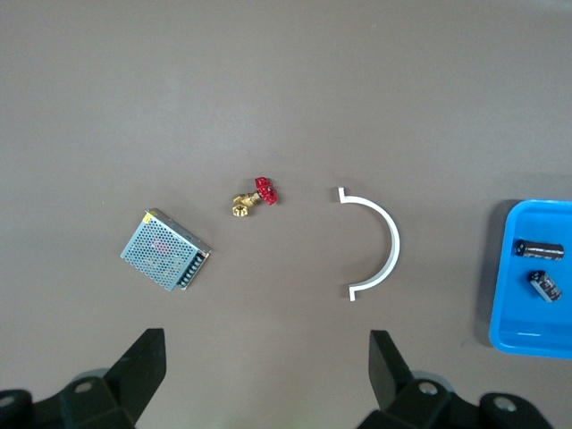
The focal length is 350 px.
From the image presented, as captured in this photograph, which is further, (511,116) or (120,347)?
(120,347)

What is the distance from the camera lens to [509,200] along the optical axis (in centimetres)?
57.6

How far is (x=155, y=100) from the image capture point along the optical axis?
600 mm

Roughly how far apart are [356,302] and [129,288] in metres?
0.428

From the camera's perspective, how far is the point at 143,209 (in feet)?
2.074

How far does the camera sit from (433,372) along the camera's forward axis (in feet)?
2.080

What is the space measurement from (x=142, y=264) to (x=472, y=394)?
2.128 feet

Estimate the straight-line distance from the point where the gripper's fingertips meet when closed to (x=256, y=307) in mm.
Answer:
493

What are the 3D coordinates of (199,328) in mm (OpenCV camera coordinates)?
(-170, 210, 659)

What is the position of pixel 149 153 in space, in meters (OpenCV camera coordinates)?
(-0.248, -0.116, 0.615)

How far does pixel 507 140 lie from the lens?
563 millimetres

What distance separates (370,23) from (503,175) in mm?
332

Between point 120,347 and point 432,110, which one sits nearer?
point 432,110

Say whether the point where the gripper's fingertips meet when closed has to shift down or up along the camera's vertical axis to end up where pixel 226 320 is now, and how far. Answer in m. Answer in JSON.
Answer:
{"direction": "down", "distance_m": 0.130}

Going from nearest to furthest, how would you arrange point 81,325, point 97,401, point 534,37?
point 97,401
point 534,37
point 81,325

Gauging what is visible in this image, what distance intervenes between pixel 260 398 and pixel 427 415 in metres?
0.657

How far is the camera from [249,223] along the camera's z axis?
0.620 metres

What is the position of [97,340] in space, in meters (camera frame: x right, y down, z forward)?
(-0.378, 0.241, 0.680)

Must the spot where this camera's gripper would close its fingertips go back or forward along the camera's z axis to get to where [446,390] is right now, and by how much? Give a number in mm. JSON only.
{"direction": "back", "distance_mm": 61}

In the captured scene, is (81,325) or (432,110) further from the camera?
(81,325)

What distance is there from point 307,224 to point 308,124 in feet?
0.563

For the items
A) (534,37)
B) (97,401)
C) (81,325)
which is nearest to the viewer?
(97,401)

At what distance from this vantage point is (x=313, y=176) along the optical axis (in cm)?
59.8

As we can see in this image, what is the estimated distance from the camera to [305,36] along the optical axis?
565mm

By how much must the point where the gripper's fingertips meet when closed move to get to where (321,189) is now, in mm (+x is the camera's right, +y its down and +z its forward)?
(66, -113, 436)

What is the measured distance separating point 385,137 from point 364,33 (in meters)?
0.170

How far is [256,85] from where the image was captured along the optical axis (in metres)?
0.583
